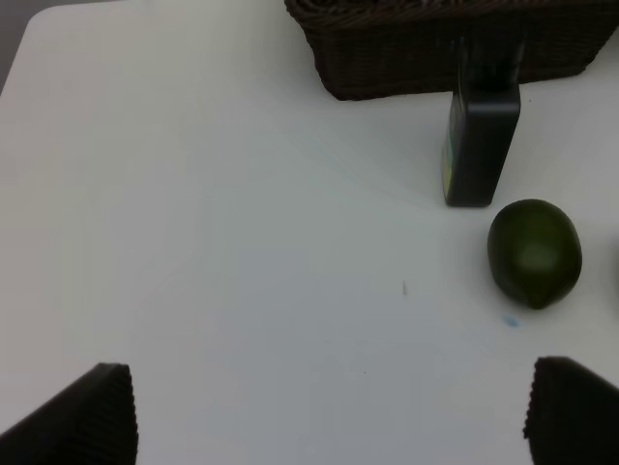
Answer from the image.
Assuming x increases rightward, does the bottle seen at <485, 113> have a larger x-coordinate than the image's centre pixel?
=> Yes.
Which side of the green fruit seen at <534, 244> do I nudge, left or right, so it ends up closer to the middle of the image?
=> Right.
